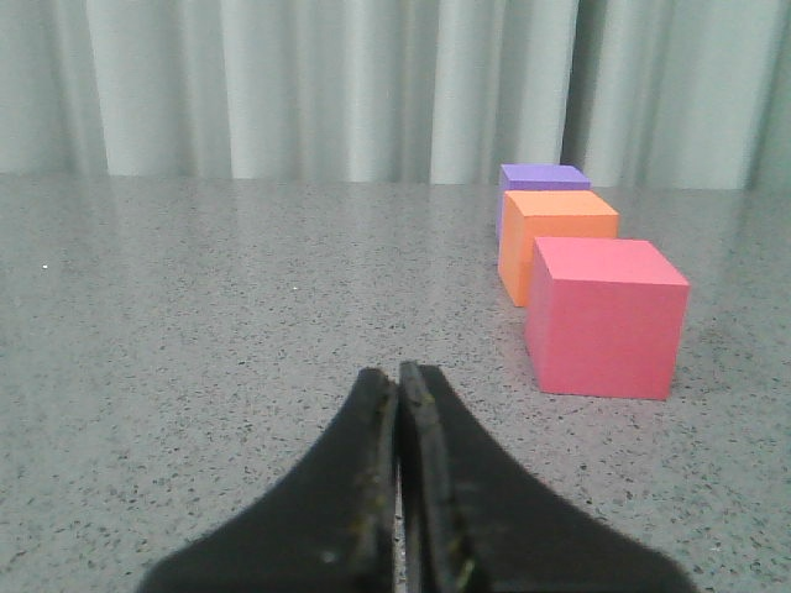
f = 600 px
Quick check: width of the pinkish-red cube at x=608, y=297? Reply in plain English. The true width of the pinkish-red cube at x=608, y=297 is 7.6 cm.
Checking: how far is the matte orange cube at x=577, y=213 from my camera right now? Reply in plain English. The range from the camera to the matte orange cube at x=577, y=213 is 37.1 cm.
